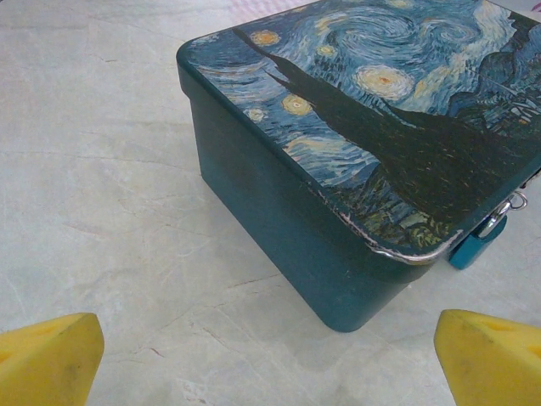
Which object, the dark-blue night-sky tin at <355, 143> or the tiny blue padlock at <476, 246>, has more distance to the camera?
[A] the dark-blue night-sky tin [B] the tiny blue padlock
B
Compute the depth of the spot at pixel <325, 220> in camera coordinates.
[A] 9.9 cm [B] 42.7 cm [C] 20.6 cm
A
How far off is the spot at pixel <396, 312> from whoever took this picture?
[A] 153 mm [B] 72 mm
A
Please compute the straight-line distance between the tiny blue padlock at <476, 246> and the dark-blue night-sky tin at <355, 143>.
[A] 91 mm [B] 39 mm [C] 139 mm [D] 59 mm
A
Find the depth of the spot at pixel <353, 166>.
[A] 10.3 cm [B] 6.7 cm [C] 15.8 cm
A
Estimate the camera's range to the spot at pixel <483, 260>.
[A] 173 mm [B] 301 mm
A
